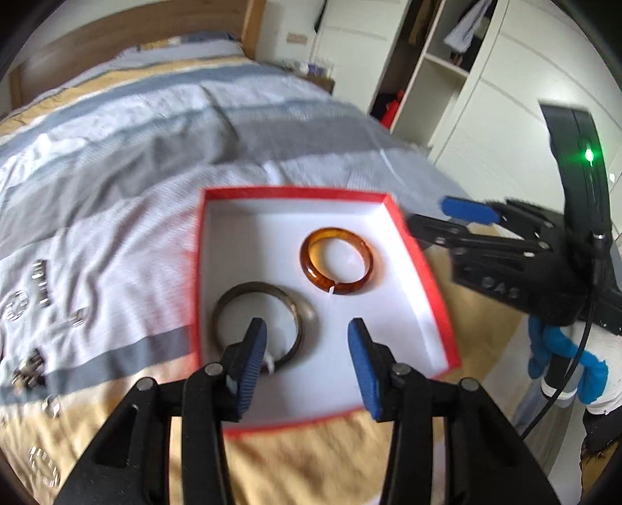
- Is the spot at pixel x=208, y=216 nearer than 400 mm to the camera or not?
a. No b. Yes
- b
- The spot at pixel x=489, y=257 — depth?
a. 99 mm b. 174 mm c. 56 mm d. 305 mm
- a
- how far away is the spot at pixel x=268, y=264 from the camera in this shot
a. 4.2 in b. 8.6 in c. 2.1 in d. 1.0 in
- b
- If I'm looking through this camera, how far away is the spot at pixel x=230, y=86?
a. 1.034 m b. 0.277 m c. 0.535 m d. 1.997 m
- c
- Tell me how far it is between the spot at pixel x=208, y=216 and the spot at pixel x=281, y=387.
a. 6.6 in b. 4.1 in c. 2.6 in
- a
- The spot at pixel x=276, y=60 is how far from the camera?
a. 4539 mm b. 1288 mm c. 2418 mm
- b
